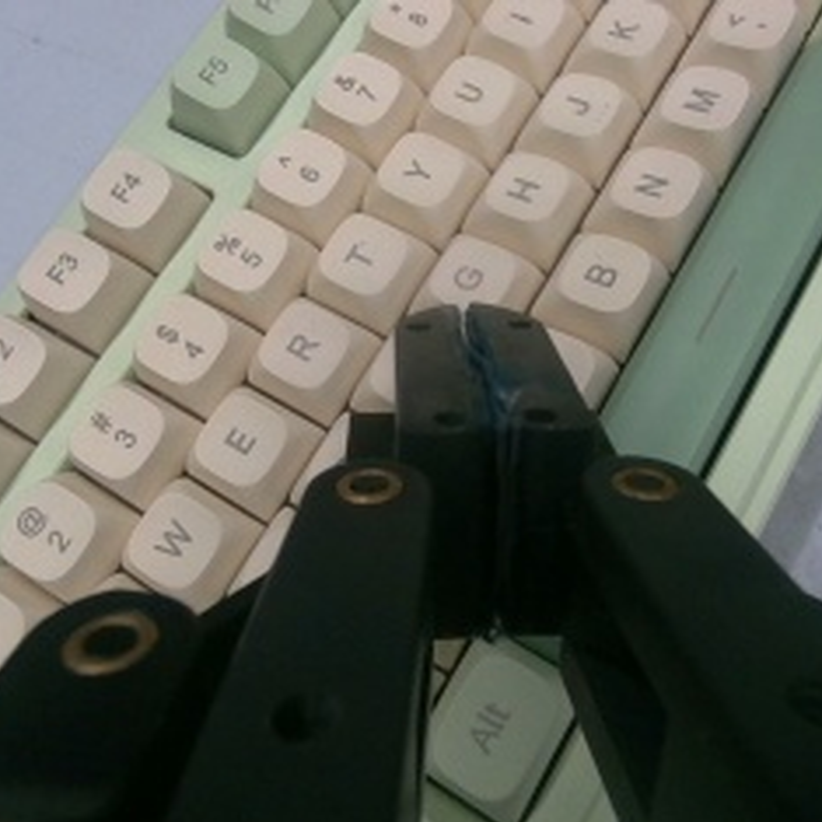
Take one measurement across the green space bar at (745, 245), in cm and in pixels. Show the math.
Real size ≈ 1.7 cm
Opposite edges: (707, 225), (803, 275)
Size in pixels = √((803 - 707)² + (275 - 225)²) = 108 px
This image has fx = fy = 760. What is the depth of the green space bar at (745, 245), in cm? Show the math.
Depth = focal length × real size / size in pixels = 760 × 1.7 / 108 = 12.0 cm
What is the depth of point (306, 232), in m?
0.137
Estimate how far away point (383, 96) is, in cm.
13.9
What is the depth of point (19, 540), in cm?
12.1
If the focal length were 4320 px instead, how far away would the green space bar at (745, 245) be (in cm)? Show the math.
Depth = focal length × real size / size in pixels = 4320 × 1.7 / 108 = 68.0 cm
